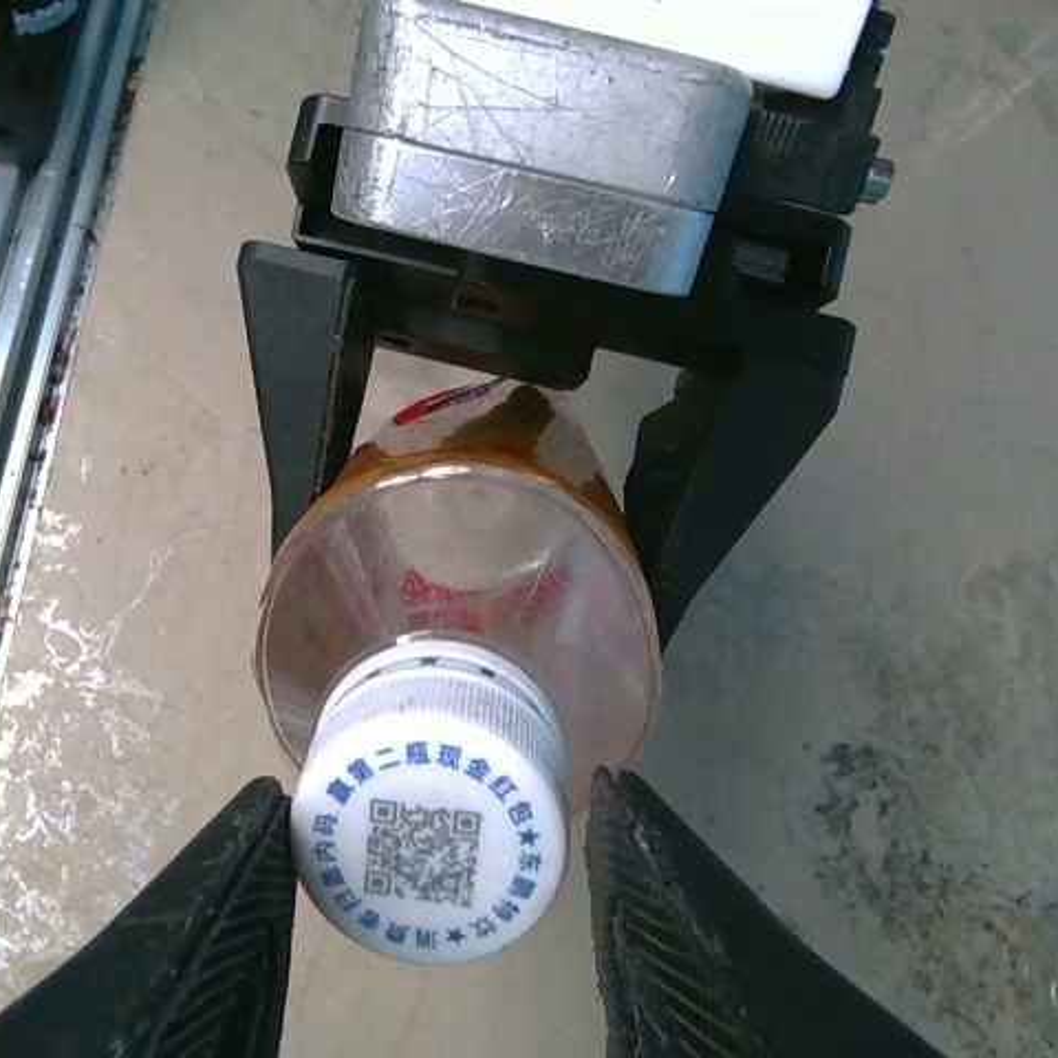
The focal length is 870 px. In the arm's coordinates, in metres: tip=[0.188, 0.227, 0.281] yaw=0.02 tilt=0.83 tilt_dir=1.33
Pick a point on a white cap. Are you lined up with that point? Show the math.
White cap: at (428, 832)
Spot straight below the gripper: (445, 818)
Offset right in the image ≈ -0.004 m
Offset up in the image ≈ -0.001 m
Image right, in the arm's axes = (cos(yaw), sin(yaw)) = (cos(0.02), sin(0.02)) = (1.000, 0.020)
Image up, in the arm's axes = (-sin(yaw), cos(yaw)) = (-0.020, 1.000)
Move = offset right × image right + offset up × image up = -0.004 × (1.000, 0.020) + (-0.001) × (-0.020, 1.000) = (-0.004, -0.001) m
Target = tip + move = (0.188, 0.227) + (-0.004, -0.001) = (0.184, 0.226) m
Length of the move = √((-0.004)² + (-0.001)²) = 0.004 m
Lined up (within 0.02 m)? 0.004 < 0.02, so yes
